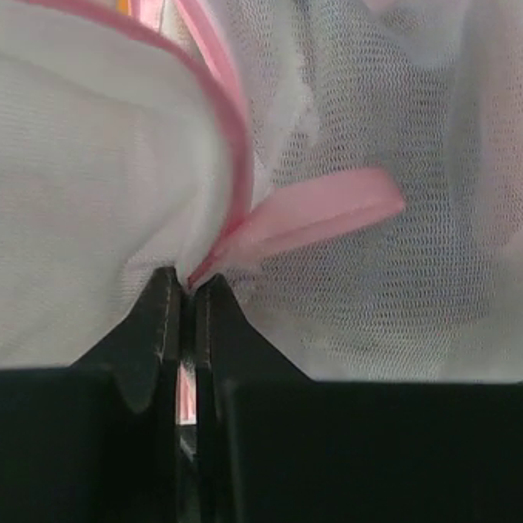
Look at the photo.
**Question:** Estimate the left/right move needed to align the gripper with the laundry bag seen at (434, 74). In centimetres, please. Use a full sentence.
**Answer:** To line the gripper up with the laundry bag seen at (434, 74), it needs to move 7 cm to the right.

**Question:** What is the projected distance from the fingertips to the laundry bag seen at (434, 74) along the approach direction, in centimetres? Use a full sentence.
**Answer:** Ignoring sideways offset, the laundry bag seen at (434, 74) is ahead of the fingertips along the gripper's pointing direction by 6 cm.

